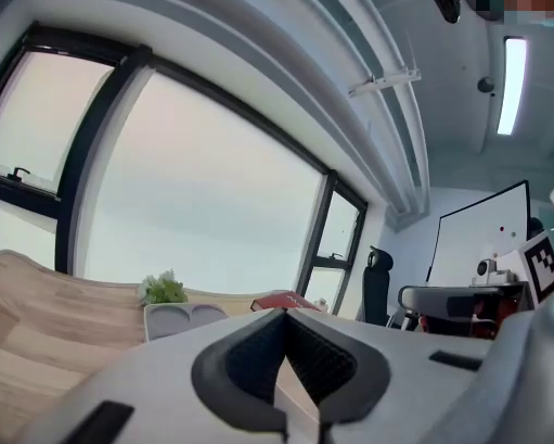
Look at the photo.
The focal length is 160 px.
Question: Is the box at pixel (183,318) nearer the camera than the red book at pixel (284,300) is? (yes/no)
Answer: yes

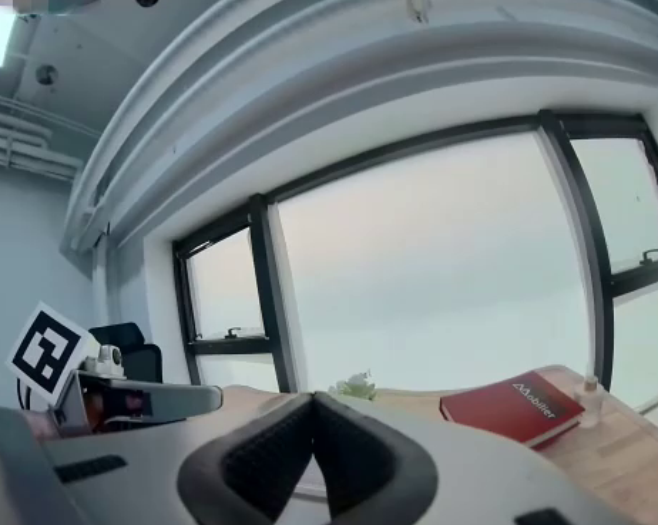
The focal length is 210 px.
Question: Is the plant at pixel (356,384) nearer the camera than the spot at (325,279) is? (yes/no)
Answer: yes

